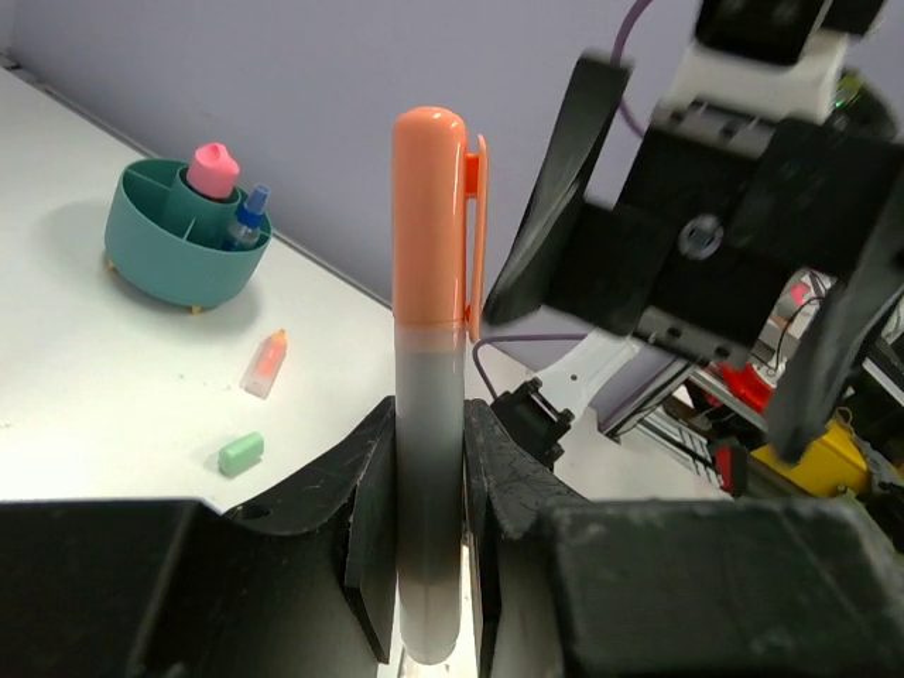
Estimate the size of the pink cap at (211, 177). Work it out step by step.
Physical size ≈ 5.1 cm
Endpoints: (204, 196), (224, 146)
Size in pixels = √((224 − 204)² + (196 − 146)²) = 54 px
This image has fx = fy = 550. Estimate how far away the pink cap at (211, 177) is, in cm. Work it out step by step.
Distance = focal length × physical size / size in pixels = 550 × 5.1 / 54 = 51.9 cm
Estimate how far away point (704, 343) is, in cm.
22.1
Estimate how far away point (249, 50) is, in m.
0.710
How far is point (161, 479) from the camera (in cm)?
43.8
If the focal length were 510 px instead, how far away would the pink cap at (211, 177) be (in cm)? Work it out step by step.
Distance = focal length × physical size / size in pixels = 510 × 5.1 / 54 = 48.2 cm
